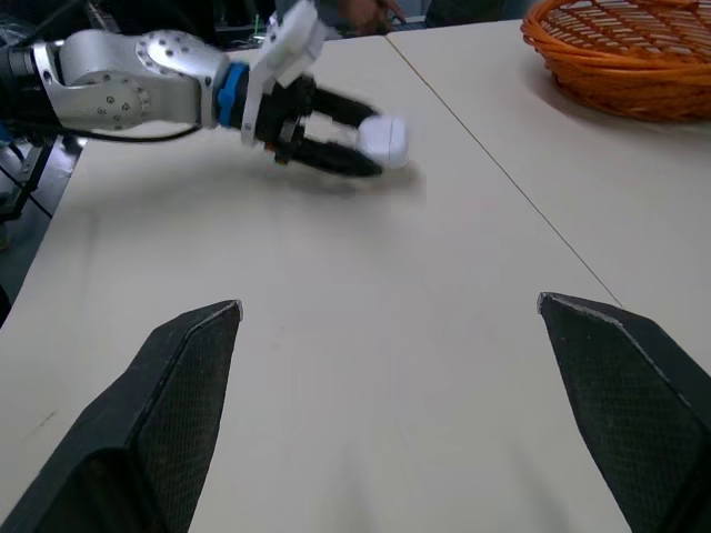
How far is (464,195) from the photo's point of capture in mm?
369

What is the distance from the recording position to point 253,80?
0.325 meters

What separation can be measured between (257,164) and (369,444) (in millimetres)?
278

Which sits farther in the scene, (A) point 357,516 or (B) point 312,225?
(B) point 312,225

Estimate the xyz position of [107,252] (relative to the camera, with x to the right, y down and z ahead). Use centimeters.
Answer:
(-18.9, -1.1, 32.2)

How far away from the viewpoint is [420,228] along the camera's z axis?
13.37 inches

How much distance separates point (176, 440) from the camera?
67 mm

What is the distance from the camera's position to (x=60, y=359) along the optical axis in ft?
0.846

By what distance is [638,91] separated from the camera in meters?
0.414

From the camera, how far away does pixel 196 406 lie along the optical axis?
0.244 feet

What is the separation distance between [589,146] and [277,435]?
39.5 centimetres

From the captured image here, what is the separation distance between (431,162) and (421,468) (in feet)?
0.921

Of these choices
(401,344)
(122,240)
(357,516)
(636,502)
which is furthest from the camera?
(122,240)

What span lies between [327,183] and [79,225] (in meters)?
0.204

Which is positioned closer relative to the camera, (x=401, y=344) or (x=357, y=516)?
(x=357, y=516)

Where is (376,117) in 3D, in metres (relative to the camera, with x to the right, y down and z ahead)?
(0.016, -0.133, 0.383)

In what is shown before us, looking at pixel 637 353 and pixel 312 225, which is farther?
pixel 312 225

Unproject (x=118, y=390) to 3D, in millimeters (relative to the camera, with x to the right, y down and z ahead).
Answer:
(-36, 19, 65)

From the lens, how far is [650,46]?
1.788ft

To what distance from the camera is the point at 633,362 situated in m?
0.071

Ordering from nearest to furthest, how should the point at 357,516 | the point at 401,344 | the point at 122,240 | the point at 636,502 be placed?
1. the point at 636,502
2. the point at 357,516
3. the point at 401,344
4. the point at 122,240

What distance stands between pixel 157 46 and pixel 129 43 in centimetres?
2.0

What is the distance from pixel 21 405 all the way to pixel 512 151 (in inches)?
16.83
